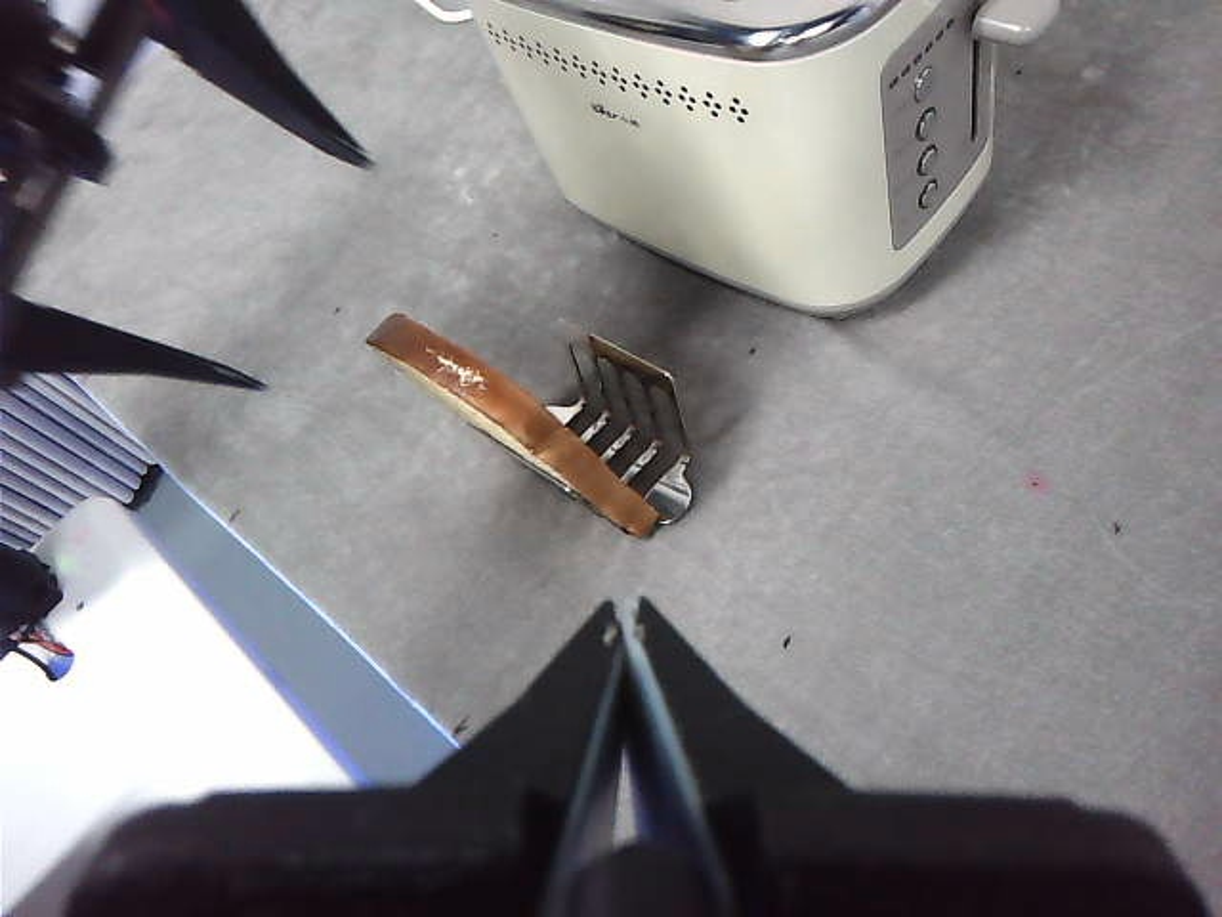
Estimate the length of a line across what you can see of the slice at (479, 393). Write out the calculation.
True size: about 16.0 cm
Endpoints: (383, 321), (655, 525)
Size in pixels = sqrt((655 - 383)^2 + (525 - 321)^2) = 340 px
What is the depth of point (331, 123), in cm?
27.6
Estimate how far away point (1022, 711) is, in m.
0.344
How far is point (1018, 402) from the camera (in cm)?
40.9
